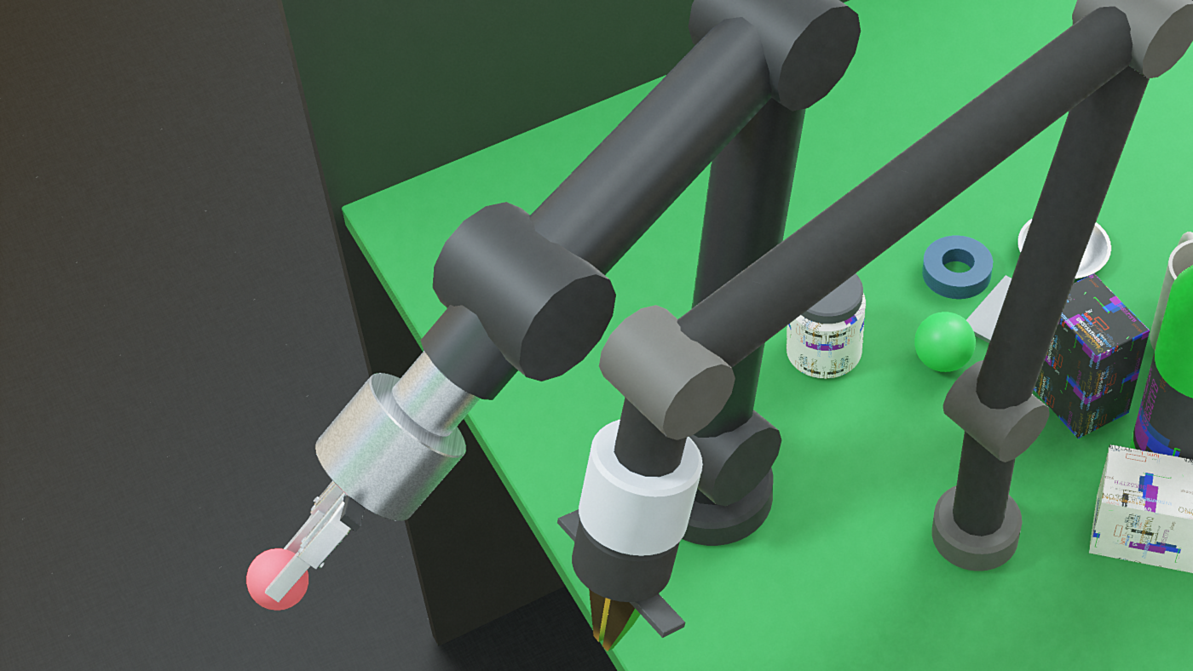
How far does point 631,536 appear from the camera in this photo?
1227 millimetres

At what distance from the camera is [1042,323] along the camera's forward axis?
145.7 centimetres

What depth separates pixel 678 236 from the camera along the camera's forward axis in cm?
194.7

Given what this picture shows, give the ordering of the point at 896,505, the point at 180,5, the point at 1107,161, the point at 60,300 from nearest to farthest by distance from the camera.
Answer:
1. the point at 1107,161
2. the point at 896,505
3. the point at 60,300
4. the point at 180,5

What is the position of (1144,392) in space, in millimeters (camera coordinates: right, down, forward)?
(476, 49, 1656)

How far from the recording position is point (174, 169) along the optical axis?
10.934 feet

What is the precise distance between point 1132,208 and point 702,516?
0.590 meters

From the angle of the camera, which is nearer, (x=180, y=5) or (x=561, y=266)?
(x=561, y=266)

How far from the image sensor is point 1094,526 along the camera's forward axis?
1.660 meters

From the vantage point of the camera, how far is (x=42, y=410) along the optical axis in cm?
300.5

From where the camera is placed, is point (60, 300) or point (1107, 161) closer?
point (1107, 161)

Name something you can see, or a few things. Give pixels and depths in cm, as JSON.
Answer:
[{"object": "box", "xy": [1092, 358], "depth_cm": 167.0}]

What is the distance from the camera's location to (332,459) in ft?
4.181

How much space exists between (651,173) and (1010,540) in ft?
1.869

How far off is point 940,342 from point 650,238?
33.4 centimetres

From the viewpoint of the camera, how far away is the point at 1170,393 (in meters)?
1.602

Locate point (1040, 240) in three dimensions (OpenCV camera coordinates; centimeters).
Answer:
(32.9, -7.0, 141.2)

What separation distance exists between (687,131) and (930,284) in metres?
0.649
